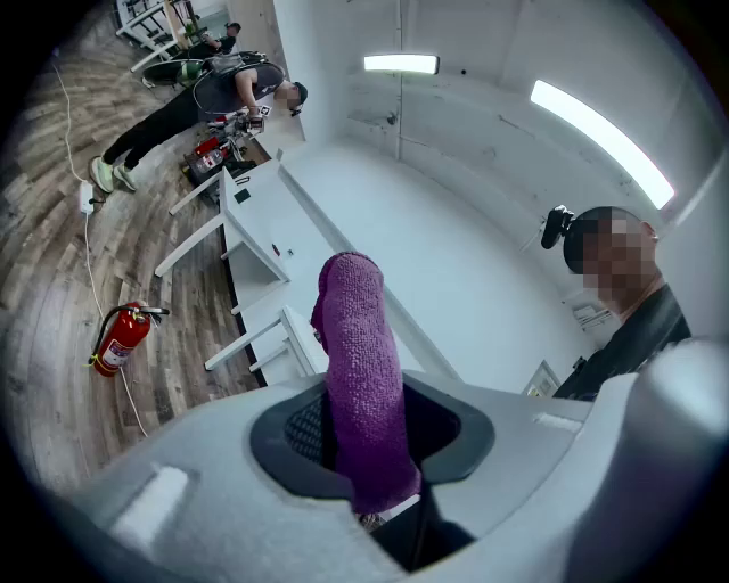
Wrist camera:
Of the point at (419, 177) and the point at (523, 233), the camera is closer to the point at (523, 233).
The point at (303, 211) lies at roughly 214 centimetres from the camera.
A straight line from the point at (419, 240) to the point at (250, 219) would be 160 centimetres long.
The point at (248, 150) appears at a camera distance of 373 centimetres.
The point at (419, 240) appears at a camera distance of 166 centimetres.
